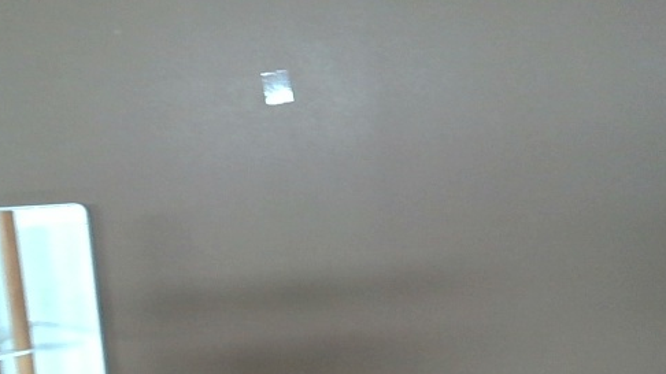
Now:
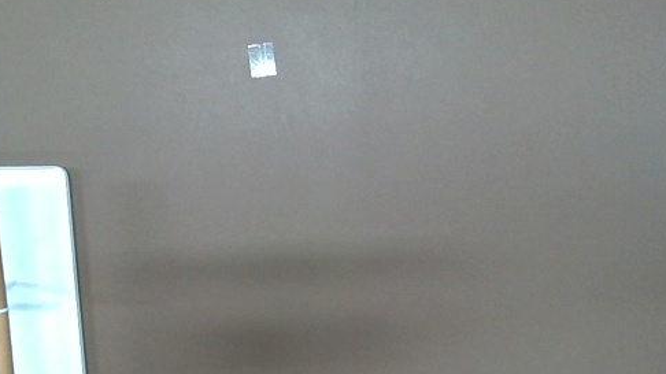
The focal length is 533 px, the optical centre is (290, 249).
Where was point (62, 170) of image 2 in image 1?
[82, 207]
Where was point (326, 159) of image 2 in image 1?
[346, 182]
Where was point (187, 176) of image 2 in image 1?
[206, 206]
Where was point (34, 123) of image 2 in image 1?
[53, 162]
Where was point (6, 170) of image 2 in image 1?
[27, 209]
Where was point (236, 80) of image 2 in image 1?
[252, 108]
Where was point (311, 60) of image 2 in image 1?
[326, 85]
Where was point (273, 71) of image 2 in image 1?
[289, 98]
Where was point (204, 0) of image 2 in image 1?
[217, 32]
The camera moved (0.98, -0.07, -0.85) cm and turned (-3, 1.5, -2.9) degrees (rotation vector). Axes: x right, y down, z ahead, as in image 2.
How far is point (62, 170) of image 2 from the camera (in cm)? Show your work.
In image 1: (82, 207)
Lens distortion: small
With the camera's turn undone = (82, 207) rotated by (3, -1.5, 2.9) degrees = (68, 167)
Parallax in x = 68 − 62 = 6 px, too small to triangulate
Depth by eye ≈ 51.6 cm
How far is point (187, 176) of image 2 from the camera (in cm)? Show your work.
In image 1: (206, 206)
Lens distortion: small
With the camera's turn undone = (206, 206) rotated by (3, -1.5, 2.9) degrees = (194, 173)
Parallax in x = 194 − 187 = 7 px, too small to triangulate
Depth by eye ≈ 52.2 cm
